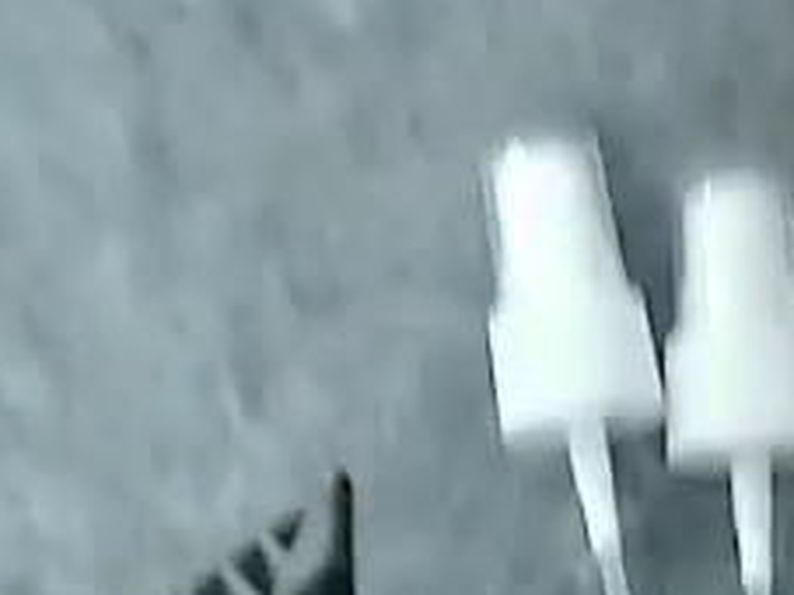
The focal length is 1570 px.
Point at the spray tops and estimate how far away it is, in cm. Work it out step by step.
Pixel: (746, 327)
Edge pixels: (746, 169), (746, 467)
Apparent span = 467 - 169 = 298 px
Actual span ≈ 3.9 cm
Depth = focal length * actual span / apparent span = 1570 * 3.9 / 298 = 20.5 cm
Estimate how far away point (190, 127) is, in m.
0.221
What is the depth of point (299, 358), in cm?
21.6
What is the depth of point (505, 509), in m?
0.211
